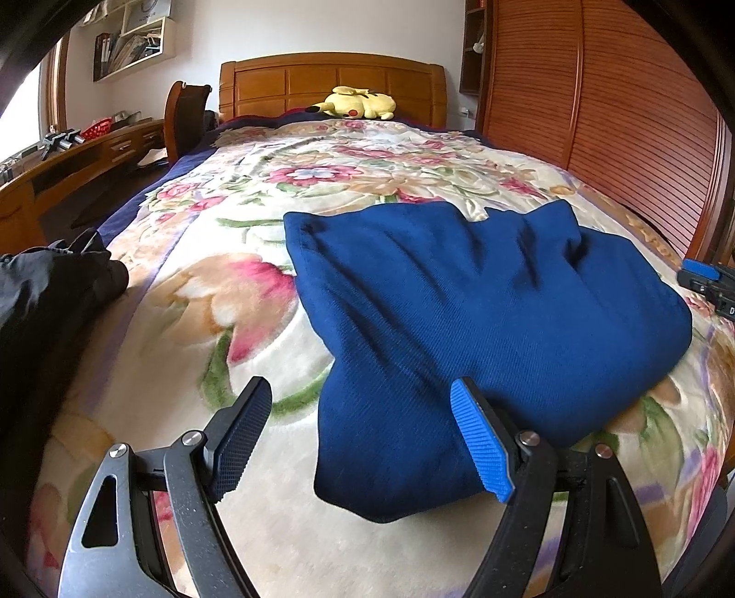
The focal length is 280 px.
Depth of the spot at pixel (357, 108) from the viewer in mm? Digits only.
1224

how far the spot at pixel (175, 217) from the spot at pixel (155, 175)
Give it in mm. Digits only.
837

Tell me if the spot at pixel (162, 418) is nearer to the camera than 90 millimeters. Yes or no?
No

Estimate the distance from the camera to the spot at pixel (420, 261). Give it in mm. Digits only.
218

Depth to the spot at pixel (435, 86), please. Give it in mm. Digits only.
1383

